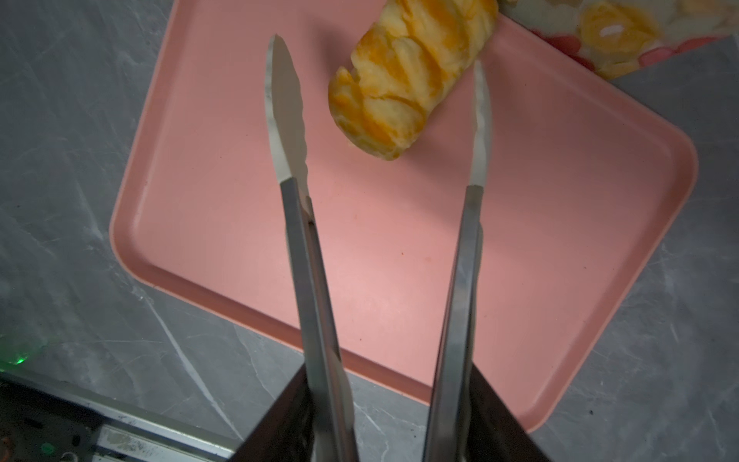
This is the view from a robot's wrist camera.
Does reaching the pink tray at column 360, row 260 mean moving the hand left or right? left
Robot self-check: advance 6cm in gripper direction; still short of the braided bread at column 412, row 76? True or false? true
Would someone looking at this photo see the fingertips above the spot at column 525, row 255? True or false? false
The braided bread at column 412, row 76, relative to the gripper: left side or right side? right
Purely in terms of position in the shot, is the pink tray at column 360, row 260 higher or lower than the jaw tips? higher
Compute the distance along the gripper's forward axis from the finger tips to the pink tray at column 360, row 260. about 11.3cm
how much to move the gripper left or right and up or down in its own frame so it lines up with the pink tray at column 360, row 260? 1.9cm left, 3.2cm down
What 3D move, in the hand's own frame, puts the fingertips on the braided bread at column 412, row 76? 1.6cm right, 9.1cm up, 10.7cm forward
